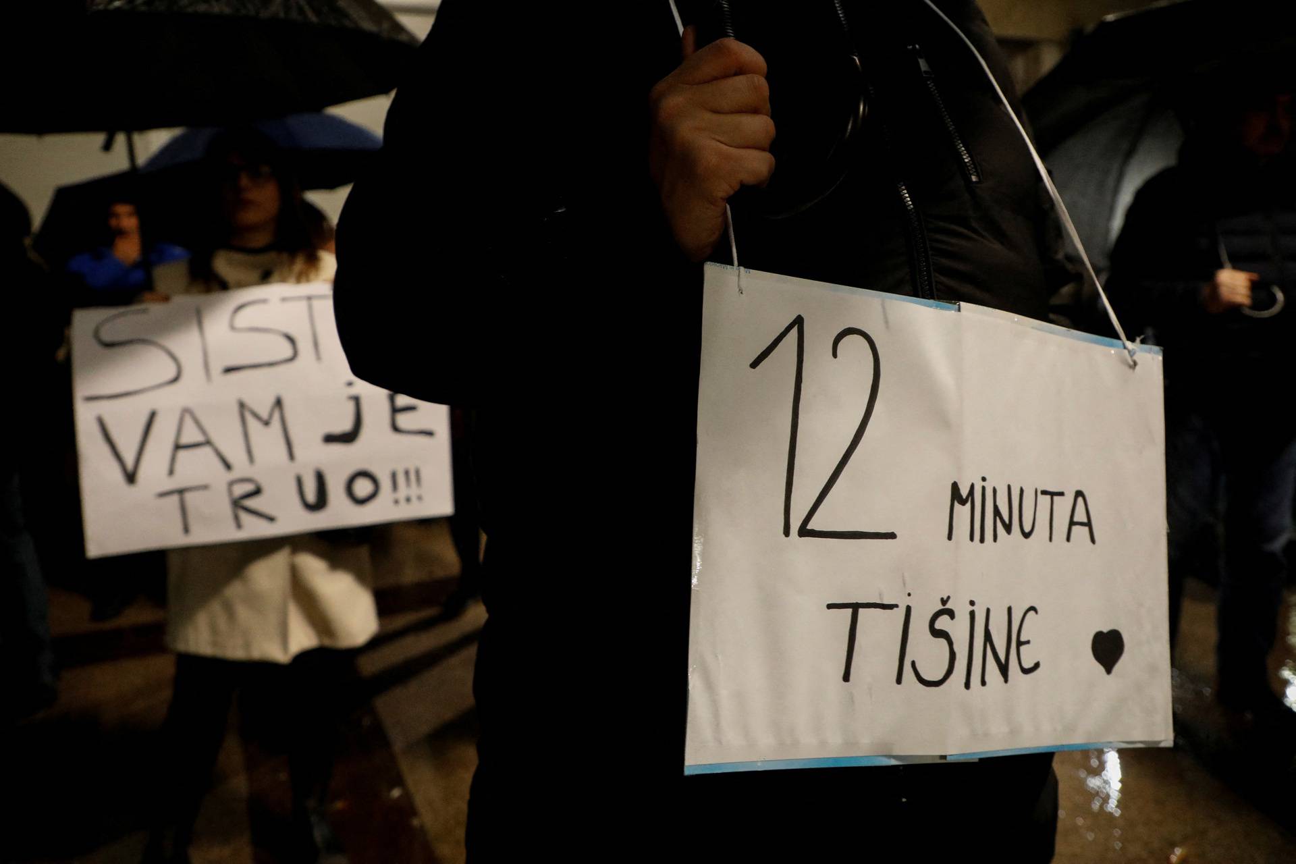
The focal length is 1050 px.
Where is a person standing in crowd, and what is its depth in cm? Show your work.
Pixel: (118, 287)
Endpoints: (118, 614), (122, 194)
Size in the image = √((122 - 118)² + (614 - 194)²) = 420 px
Physical size ≈ 137.8 cm
Distance from the camera = focal length · physical size / size in the image = 1050 · 137.8 / 420 = 344.5 cm
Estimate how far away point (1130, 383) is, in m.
1.230
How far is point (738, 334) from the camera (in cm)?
106.2
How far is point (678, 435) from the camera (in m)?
1.118
